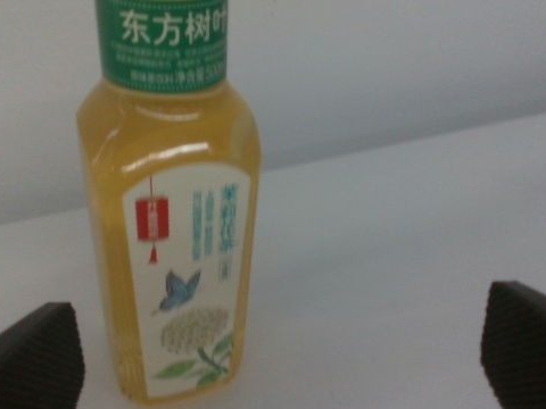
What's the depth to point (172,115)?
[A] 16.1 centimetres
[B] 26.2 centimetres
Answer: [A]
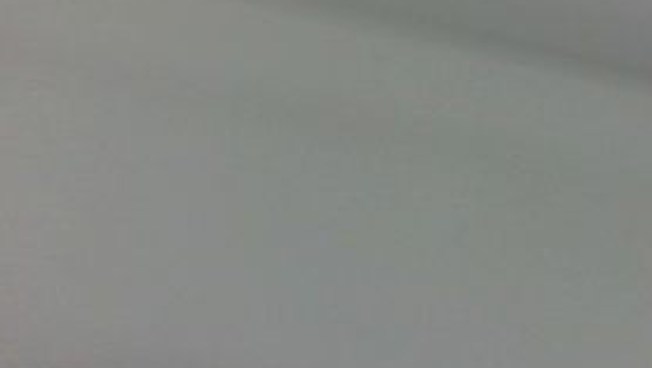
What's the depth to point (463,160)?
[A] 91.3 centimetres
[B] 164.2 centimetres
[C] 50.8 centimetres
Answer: [C]
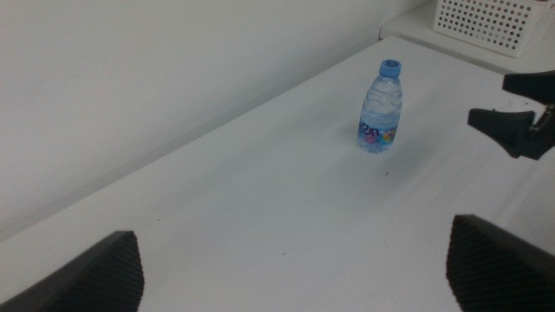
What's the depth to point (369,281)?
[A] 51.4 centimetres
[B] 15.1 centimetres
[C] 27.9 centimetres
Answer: [A]
